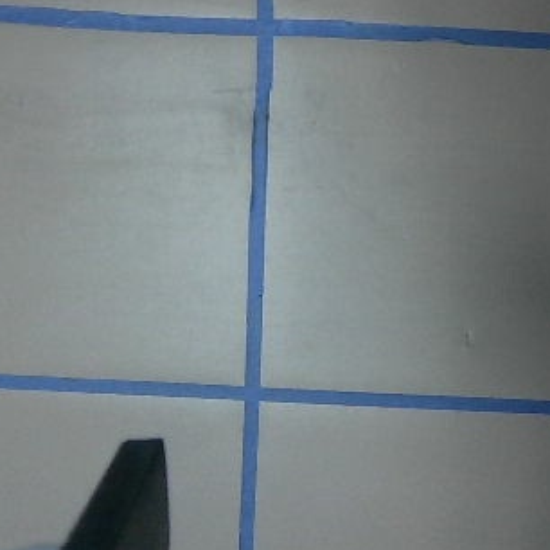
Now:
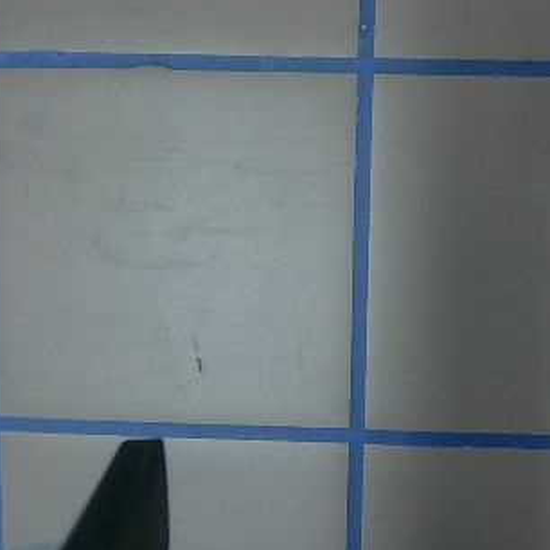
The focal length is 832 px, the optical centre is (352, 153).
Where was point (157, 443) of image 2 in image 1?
on the gripper
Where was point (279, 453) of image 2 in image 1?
[538, 426]
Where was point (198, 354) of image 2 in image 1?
[467, 329]
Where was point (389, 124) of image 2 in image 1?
out of view
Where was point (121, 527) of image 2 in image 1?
on the gripper
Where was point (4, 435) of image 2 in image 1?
[264, 406]
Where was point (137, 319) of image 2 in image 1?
[407, 293]
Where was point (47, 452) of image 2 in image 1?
[306, 422]
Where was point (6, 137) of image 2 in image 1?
[285, 108]
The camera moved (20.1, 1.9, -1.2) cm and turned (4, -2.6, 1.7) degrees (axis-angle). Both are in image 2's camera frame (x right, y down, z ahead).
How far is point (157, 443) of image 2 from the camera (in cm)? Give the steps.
In image 1: it moves with the camera, so can't triangulate
Depth by eye ~ 14.4 cm
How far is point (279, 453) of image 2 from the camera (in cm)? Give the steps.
In image 1: (538, 426)
Lens distortion: small
Corrected for the turn = (538, 426) rotated by (-4, 2.6, -1.7) degrees = (593, 489)
Parallax in x = 593 - 279 = 314 px
Pixels from centre = 593 - 352 = 241 px
Depth = (focal length * move right - pixels from centre * move ahead) / parallax = (832 * 20.1 - 241 * (-1.2)) / 314 = (16723.2 - (-289.2)) / 314 = 17012.4 / 314 = 54.2 cm
